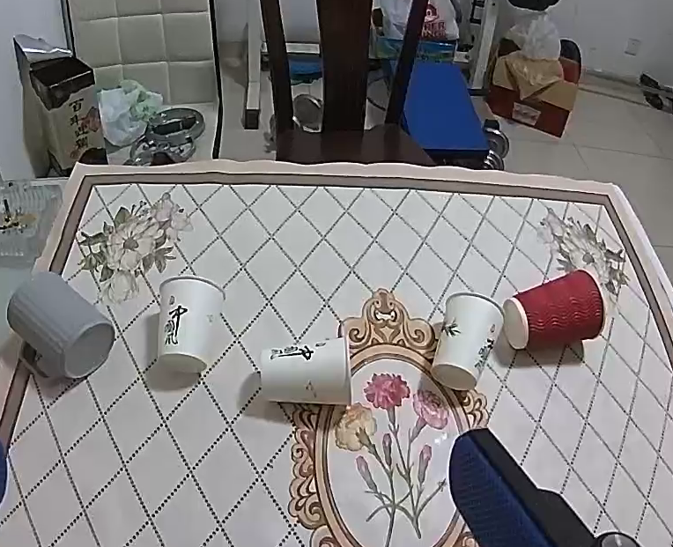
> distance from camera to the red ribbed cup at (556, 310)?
599 millimeters
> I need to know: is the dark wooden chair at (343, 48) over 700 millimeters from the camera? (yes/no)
yes
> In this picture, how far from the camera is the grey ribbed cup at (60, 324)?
508 millimeters
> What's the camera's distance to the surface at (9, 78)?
972 millimeters
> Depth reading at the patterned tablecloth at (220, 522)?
475 millimeters
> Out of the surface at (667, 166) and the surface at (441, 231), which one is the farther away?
the surface at (667, 166)
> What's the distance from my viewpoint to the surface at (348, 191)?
790 millimeters
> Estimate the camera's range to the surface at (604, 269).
744 millimeters
